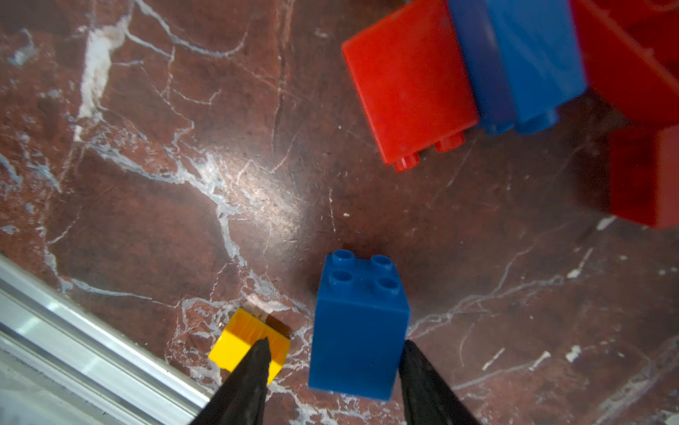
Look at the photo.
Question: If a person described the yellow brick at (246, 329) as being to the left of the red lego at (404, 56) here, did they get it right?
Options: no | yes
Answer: yes

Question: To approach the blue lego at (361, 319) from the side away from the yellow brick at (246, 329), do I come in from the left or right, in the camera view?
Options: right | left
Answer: right

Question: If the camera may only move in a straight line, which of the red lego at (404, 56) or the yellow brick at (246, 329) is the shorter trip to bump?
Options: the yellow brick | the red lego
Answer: the red lego

